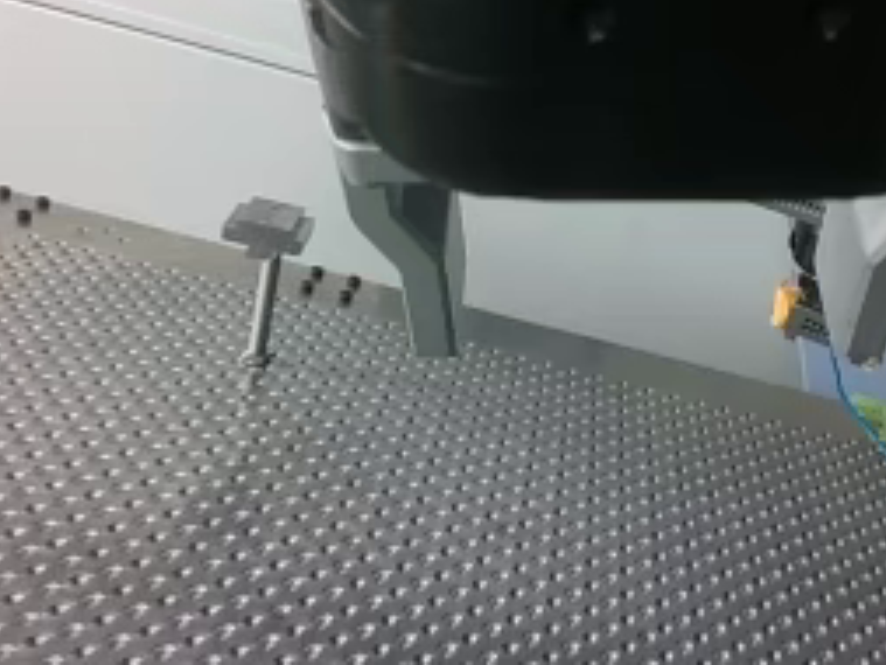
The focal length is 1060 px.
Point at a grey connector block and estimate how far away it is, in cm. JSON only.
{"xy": [271, 225], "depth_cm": 61.3}
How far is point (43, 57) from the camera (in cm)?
124.9
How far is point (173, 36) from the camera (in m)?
1.237
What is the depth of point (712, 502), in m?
0.682
